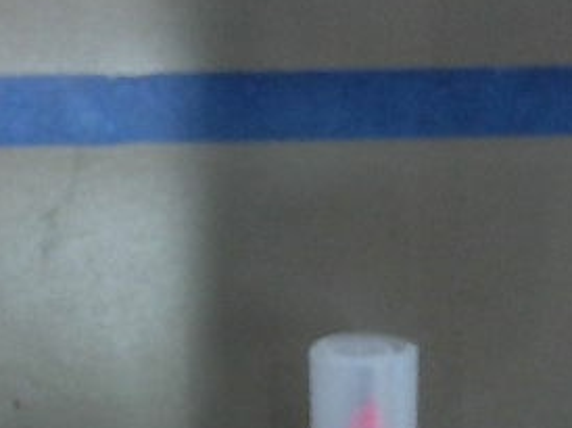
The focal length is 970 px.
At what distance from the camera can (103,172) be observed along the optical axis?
0.14 metres

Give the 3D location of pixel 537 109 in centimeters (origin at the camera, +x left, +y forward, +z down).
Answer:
(-3.7, 14.7, -1.5)

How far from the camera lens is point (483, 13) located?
5.71 inches

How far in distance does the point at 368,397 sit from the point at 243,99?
4.7 cm

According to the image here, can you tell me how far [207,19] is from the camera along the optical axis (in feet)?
0.47

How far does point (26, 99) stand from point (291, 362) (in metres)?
0.06

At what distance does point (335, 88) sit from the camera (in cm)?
14.5

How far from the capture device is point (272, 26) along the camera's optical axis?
0.14 m

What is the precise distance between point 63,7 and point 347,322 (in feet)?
0.20

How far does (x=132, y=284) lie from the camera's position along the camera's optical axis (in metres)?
0.15

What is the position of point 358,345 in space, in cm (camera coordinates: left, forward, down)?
(-1.1, 14.0, 1.9)

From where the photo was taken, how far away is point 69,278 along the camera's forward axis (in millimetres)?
146

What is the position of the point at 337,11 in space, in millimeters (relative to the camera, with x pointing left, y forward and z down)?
(-7, 144, -29)

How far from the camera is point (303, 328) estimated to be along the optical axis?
149 mm

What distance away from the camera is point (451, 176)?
0.484ft

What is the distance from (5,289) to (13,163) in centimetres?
1.9

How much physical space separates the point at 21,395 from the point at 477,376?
0.234 ft
